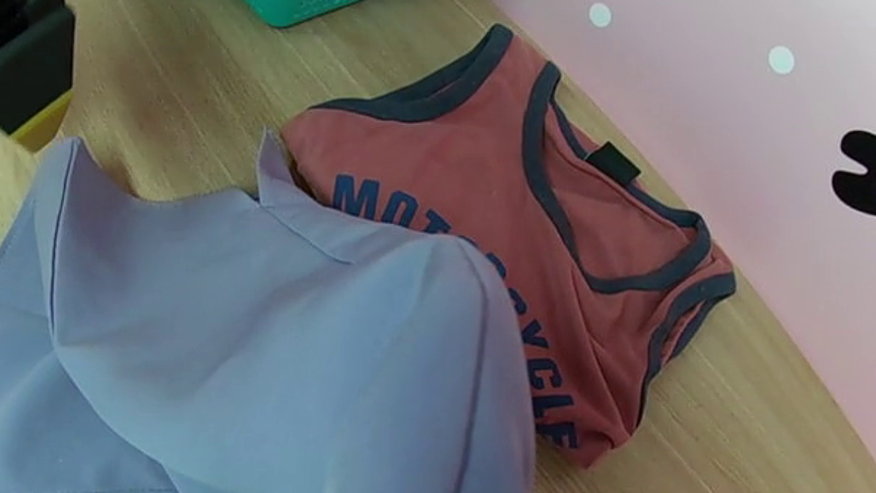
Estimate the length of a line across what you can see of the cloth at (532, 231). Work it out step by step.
True size ≈ 26.5 cm
Endpoints: (400, 90), (660, 368)
Apparent size = √((660 - 400)² + (368 - 90)²) = 381 px
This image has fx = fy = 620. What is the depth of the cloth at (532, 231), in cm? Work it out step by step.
Distance from the camera = focal length × true size / apparent size = 620 × 26.5 / 381 = 43.1 cm
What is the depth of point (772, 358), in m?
0.482
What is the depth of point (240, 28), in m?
0.440
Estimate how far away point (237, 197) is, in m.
0.353
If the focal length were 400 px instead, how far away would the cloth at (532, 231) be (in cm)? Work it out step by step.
Distance from the camera = focal length × true size / apparent size = 400 × 26.5 / 381 = 27.8 cm
